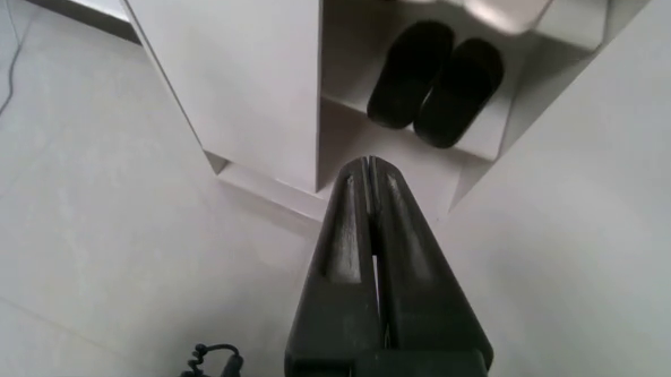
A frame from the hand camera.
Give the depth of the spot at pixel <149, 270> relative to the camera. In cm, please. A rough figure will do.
Roughly 89 centimeters from the viewpoint.
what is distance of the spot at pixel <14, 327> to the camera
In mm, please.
The depth is 844 millimeters.
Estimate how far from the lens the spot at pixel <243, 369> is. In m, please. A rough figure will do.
I'd estimate 0.80 meters.
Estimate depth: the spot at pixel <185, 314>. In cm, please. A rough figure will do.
About 85 centimeters from the camera.
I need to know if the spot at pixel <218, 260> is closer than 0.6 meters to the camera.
No
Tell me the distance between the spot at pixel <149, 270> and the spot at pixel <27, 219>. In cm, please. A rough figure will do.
About 37 centimeters.
